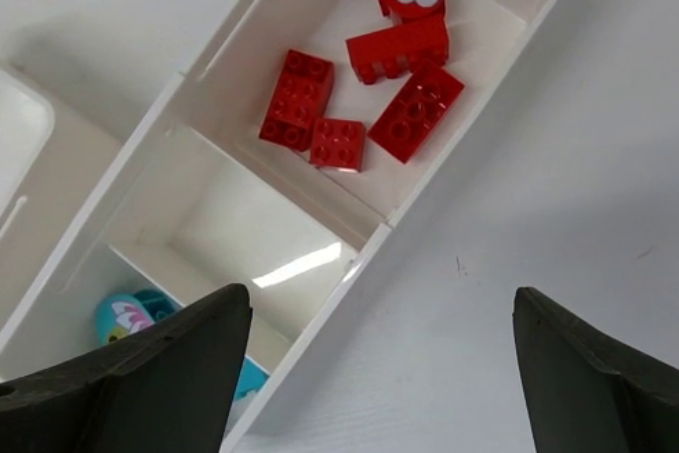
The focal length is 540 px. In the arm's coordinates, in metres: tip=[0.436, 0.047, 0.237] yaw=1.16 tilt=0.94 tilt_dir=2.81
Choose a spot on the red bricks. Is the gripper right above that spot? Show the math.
Red bricks: at (338, 144)
Where the gripper would land: (429, 279)
Offset right in the picture ≈ -0.056 m
Offset up in the picture ≈ 0.087 m
Picture right, in the arm's axes = (cos(yaw), sin(yaw)) = (cos(1.16), sin(1.16)) = (0.399, 0.917)
Picture up, in the arm's axes = (-sin(yaw), cos(yaw)) = (-0.917, 0.399)
Move = offset right * picture right + offset up * picture up = -0.056 * (0.399, 0.917) + 0.087 * (-0.917, 0.399) = (-0.102, -0.017) m
Target = tip + move = (0.436, 0.047) + (-0.102, -0.017) = (0.334, 0.030) m
Distance to move = sqrt((-0.102)^2 + (-0.017)^2) = 0.103 m
Lined up (within 0.02 m)? 0.103 >= 0.02, so no
